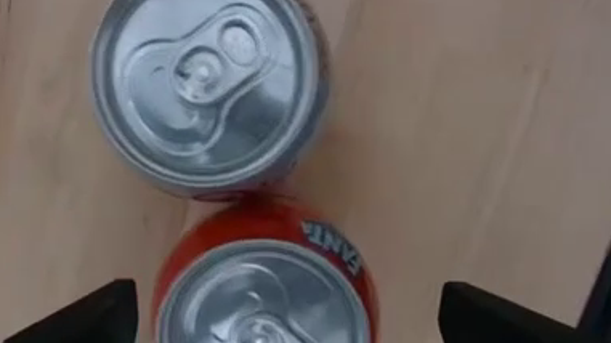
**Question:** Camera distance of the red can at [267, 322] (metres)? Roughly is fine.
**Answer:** About 0.13 metres from the camera.

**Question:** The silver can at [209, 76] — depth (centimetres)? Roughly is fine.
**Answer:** Close to 12 centimetres.

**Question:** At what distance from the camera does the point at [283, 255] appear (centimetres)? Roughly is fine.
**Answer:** 13 centimetres, roughly.

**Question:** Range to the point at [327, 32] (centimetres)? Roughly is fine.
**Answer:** The camera is 24 centimetres from the point at [327, 32].

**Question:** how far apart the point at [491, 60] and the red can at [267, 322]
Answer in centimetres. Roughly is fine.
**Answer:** approx 18 centimetres

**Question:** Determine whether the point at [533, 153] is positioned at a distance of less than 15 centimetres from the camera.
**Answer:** no

